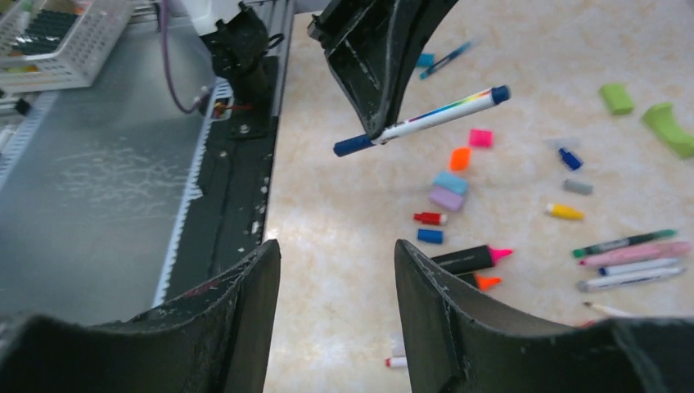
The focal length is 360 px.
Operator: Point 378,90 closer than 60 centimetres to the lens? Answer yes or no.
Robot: Yes.
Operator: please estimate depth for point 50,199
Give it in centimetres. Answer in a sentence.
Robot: Point 50,199 has a depth from the camera of 55.4 centimetres.
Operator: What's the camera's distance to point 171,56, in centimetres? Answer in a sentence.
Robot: The camera is separated from point 171,56 by 71.6 centimetres.
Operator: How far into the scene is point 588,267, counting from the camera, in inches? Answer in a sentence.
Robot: Relative to the camera, point 588,267 sits at a depth of 15.5 inches.
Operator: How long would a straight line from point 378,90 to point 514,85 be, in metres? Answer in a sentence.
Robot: The real-world distance between point 378,90 and point 514,85 is approximately 0.393 metres.
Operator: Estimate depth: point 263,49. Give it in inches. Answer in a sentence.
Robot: The z-distance from the camera to point 263,49 is 21.0 inches.
